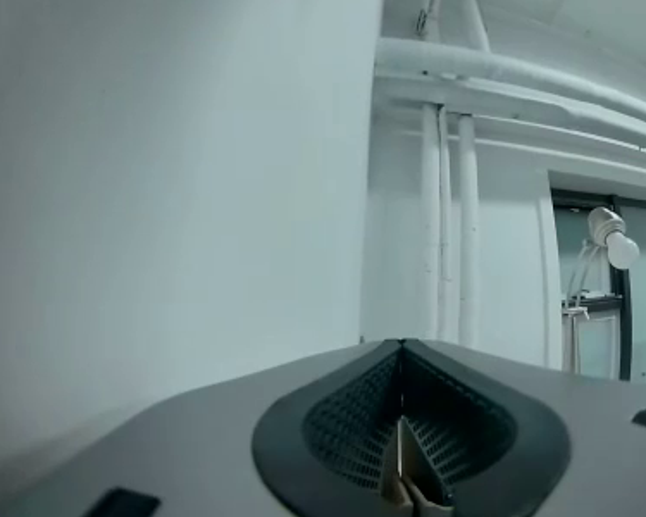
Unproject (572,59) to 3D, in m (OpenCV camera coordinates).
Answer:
(1.878, -1.568, 1.034)

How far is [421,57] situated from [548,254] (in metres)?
1.270

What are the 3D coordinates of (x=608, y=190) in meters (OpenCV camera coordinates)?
(2.126, -0.450, 1.147)

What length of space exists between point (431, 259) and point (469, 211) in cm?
29.5

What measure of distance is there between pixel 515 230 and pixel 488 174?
36.3cm

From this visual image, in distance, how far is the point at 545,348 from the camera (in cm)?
108.6

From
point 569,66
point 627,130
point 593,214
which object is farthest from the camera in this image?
point 569,66

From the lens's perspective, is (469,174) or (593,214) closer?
(593,214)

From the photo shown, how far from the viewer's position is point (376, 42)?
32.86 inches

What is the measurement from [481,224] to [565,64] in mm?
1610

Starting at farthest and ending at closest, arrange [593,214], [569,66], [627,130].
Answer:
1. [569,66]
2. [627,130]
3. [593,214]

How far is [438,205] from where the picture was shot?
1056 mm

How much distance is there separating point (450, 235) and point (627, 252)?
851mm

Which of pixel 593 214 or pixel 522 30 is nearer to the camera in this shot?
pixel 593 214

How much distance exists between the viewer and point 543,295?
3.638 ft

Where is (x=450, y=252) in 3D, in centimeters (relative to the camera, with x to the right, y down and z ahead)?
(55.0, -1.5, 104.2)

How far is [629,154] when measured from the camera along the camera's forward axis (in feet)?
3.129

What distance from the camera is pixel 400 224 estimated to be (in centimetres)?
129.8

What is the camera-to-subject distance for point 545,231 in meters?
1.126

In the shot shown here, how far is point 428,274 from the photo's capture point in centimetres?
104.4

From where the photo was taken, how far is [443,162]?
1.071m

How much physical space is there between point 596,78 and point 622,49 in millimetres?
827
